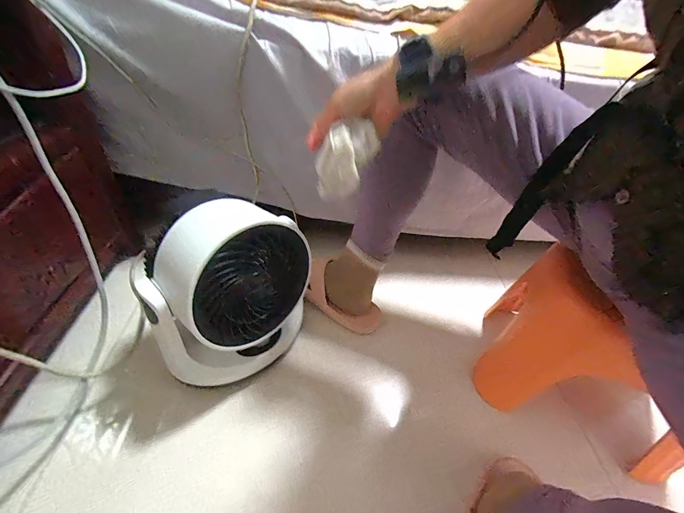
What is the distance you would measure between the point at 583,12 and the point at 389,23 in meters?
0.344

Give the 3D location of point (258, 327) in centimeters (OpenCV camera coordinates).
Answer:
(-12.7, 10.7, 48.5)

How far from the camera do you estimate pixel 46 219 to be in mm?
471

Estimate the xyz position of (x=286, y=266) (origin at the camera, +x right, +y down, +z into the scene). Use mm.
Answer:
(-83, 14, 473)

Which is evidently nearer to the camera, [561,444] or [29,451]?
[29,451]

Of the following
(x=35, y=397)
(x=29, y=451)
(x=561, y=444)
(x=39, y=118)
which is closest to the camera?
(x=29, y=451)

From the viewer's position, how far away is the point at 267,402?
52.1 centimetres

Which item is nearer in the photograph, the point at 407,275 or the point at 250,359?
the point at 250,359

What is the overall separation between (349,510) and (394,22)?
794mm

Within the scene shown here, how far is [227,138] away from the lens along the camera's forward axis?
68.7 cm

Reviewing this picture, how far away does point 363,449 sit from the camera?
1.716ft

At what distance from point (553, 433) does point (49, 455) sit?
0.922m

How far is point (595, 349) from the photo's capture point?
1.389 feet

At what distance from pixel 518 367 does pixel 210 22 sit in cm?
75.0

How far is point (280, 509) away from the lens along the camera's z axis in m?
0.440

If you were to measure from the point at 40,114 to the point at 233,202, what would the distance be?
1.275 feet

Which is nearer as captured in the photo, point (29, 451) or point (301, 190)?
point (29, 451)

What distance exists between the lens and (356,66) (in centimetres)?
57.4

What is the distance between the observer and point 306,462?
483 mm

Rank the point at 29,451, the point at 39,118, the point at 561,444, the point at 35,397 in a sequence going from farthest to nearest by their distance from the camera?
the point at 561,444
the point at 39,118
the point at 35,397
the point at 29,451

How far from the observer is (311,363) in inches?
22.62

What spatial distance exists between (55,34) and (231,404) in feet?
1.945

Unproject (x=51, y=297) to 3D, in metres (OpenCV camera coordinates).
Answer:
(-0.463, 0.066, 0.510)
